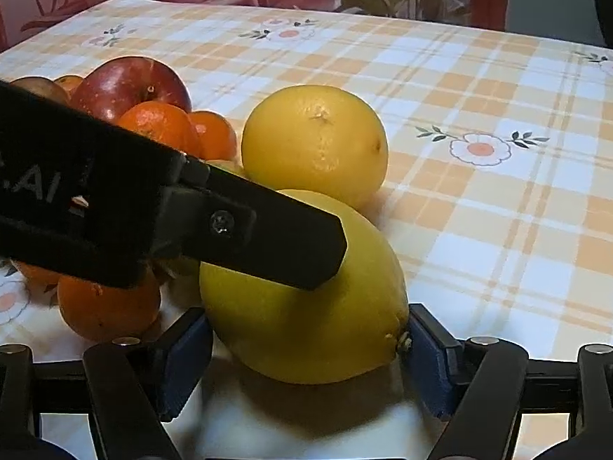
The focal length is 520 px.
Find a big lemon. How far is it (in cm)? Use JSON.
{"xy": [335, 332], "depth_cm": 12.3}
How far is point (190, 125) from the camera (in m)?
0.214
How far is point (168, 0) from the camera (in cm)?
71.7
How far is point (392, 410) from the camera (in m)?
0.146
